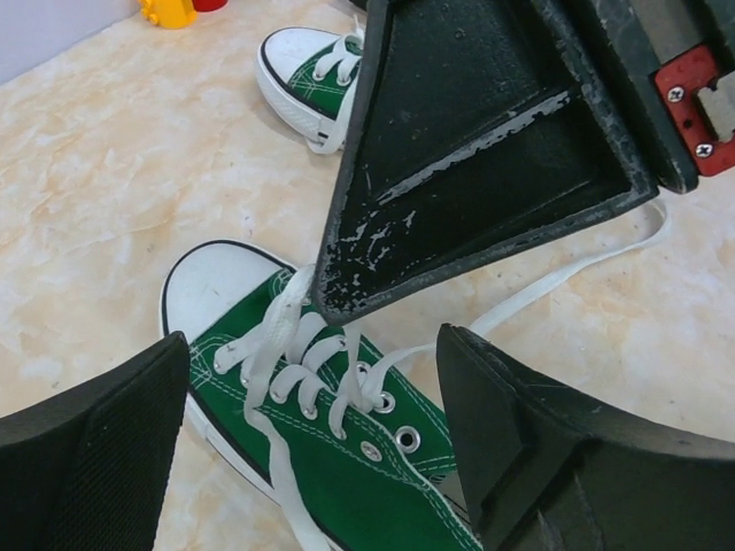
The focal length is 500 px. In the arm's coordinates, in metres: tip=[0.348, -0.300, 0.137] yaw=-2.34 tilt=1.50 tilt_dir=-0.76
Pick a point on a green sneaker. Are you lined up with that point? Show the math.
Green sneaker: at (330, 433)
Where the gripper would land, going straight down: (319, 340)
Error right in the picture: about -0.003 m
Error up in the picture: about -0.006 m
Picture right, in the arm's axes = (cos(yaw), sin(yaw)) = (cos(-2.34), sin(-2.34)) = (-0.696, -0.718)
Picture up, in the arm's axes = (-sin(yaw), cos(yaw)) = (0.718, -0.696)
Move = error right * picture right + error up * picture up = -0.003 * (-0.696, -0.718) + (-0.006) * (0.718, -0.696) = (-0.002, 0.006) m
New position = tip + move = (0.348, -0.300) + (-0.002, 0.006) = (0.346, -0.294) m
Length of the move = sqrt((-0.002)^2 + 0.006^2) = 0.006 m
Lined up (within 0.02 m)? 0.006 < 0.02, so yes
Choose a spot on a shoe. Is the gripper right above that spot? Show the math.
Shoe: at (309, 57)
Where the gripper would land, going straight down: (319, 340)
Error right in the picture: about -0.014 m
Error up in the picture: about 0.265 m
Picture right, in the arm's axes = (cos(yaw), sin(yaw)) = (cos(-2.34), sin(-2.34)) = (-0.696, -0.718)
Picture up, in the arm's axes = (-sin(yaw), cos(yaw)) = (0.718, -0.696)
Move = error right * picture right + error up * picture up = -0.014 * (-0.696, -0.718) + 0.265 * (0.718, -0.696) = (0.200, -0.174) m
New position = tip + move = (0.348, -0.300) + (0.200, -0.174) = (0.548, -0.474) m
Length of the move = sqrt(0.200^2 + (-0.174)^2) = 0.265 m
Lined up (within 0.02 m)? 0.265 >= 0.02, so no
